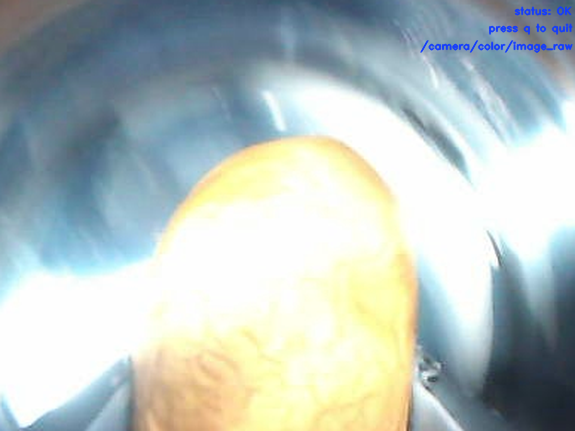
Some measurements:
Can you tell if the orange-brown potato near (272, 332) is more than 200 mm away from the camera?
No.
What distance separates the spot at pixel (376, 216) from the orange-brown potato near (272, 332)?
It's about 27 mm.
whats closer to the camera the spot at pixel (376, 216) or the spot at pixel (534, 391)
the spot at pixel (376, 216)
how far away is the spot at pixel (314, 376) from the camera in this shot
Around 101 mm.
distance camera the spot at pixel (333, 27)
It's about 169 mm away.
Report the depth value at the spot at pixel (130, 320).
182 mm or so.
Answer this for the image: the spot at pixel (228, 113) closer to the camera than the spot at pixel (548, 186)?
No.
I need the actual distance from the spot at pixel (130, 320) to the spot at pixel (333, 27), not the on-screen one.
Roughly 94 mm in a straight line.
